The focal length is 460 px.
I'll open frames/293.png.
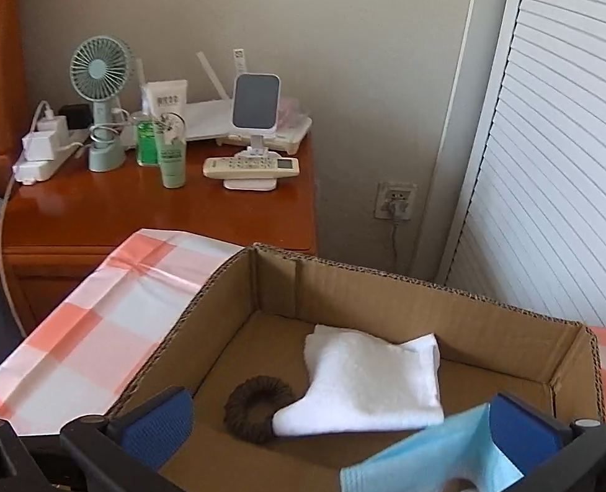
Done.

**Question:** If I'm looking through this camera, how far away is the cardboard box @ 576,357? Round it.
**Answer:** 27 cm

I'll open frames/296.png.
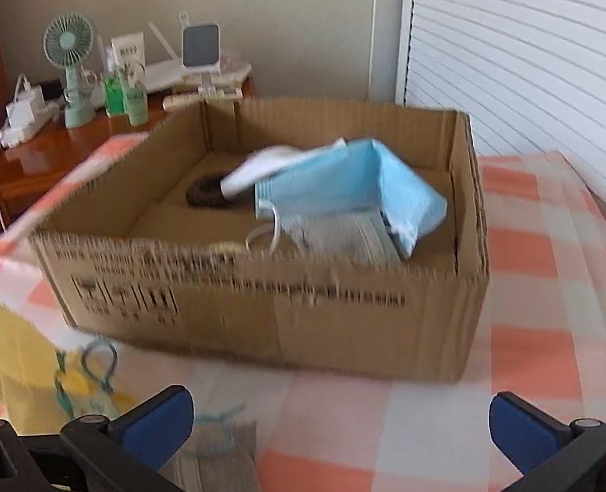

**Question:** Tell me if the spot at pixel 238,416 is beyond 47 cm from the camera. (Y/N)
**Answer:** N

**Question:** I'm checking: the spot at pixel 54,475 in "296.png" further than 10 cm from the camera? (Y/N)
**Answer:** N

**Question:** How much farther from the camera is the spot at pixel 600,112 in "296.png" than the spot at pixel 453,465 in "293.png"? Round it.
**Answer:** 19 cm

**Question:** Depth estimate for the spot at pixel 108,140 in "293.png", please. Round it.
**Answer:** 68 cm

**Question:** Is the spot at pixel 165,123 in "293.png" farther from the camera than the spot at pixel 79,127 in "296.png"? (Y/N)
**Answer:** N

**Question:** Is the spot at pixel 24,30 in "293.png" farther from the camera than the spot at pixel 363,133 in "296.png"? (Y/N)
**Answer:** Y

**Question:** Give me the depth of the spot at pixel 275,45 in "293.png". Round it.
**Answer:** 80 cm

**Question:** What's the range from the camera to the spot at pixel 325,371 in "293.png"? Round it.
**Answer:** 28 cm

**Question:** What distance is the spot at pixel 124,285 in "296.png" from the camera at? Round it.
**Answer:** 24 cm

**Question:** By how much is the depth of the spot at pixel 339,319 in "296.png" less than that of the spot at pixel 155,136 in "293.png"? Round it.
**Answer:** 39 cm

